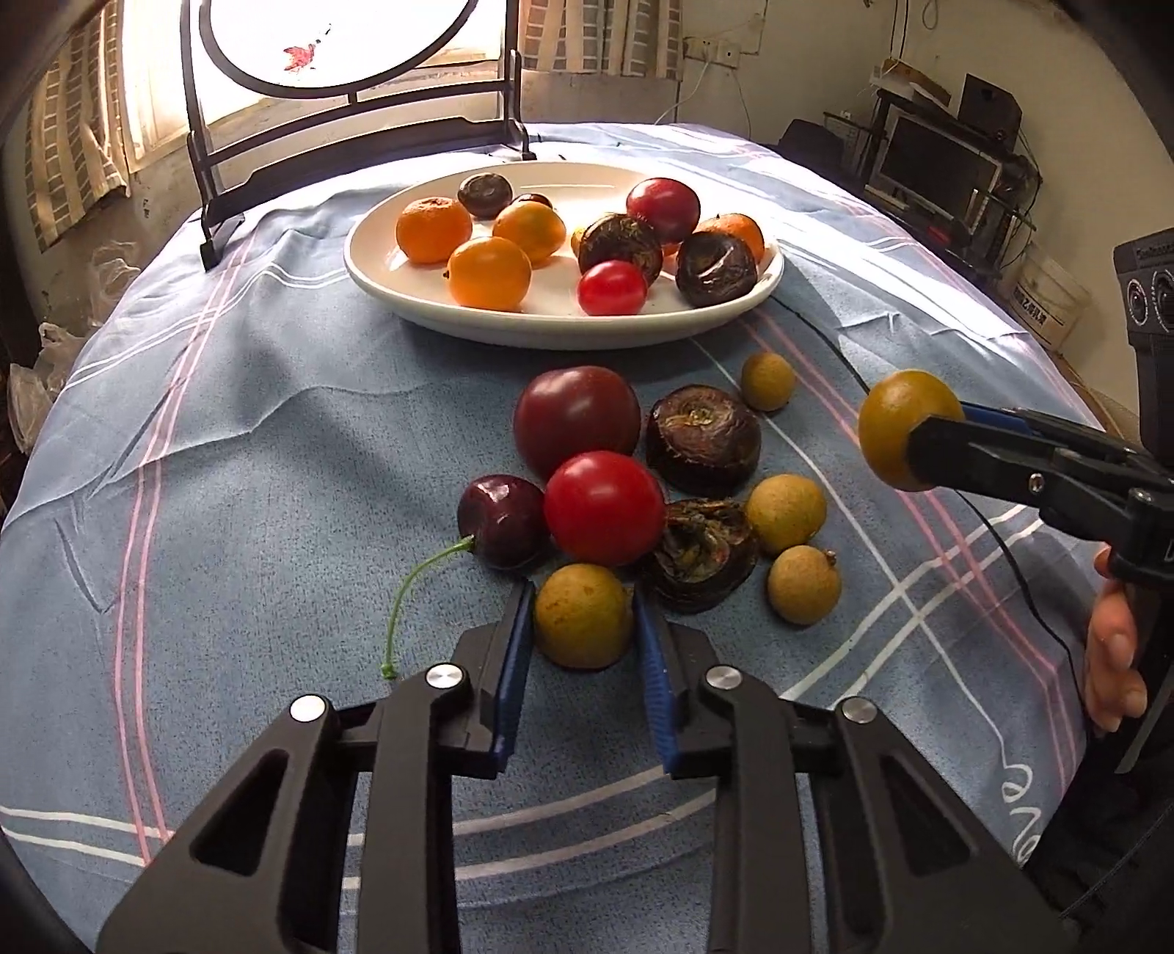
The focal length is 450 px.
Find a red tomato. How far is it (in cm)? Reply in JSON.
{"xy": [605, 505], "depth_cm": 10.7}
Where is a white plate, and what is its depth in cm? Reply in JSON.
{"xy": [585, 190], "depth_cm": 30.4}
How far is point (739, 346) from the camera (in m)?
0.21
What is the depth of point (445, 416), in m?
0.17
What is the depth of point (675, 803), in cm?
9.4
